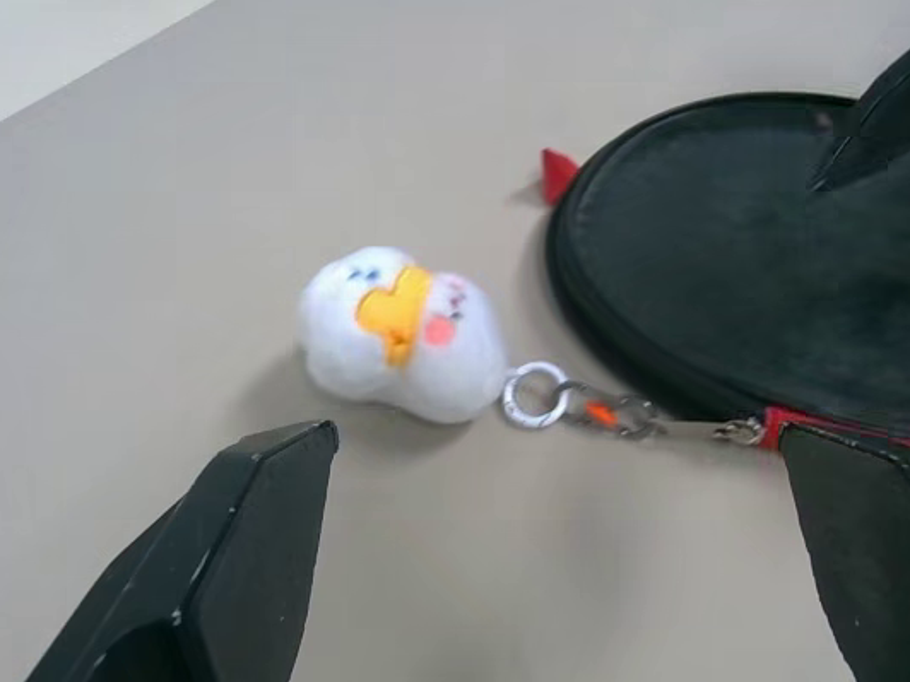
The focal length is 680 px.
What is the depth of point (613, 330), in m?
0.221
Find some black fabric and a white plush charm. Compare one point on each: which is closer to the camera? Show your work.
Black fabric: pixel (849, 305), depth ≈ 22.4 cm
White plush charm: pixel (404, 335), depth ≈ 18.9 cm
Compare the depths: 18.9 < 22.4
Answer: white plush charm
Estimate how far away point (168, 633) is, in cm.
5.8
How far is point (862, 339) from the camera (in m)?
0.215
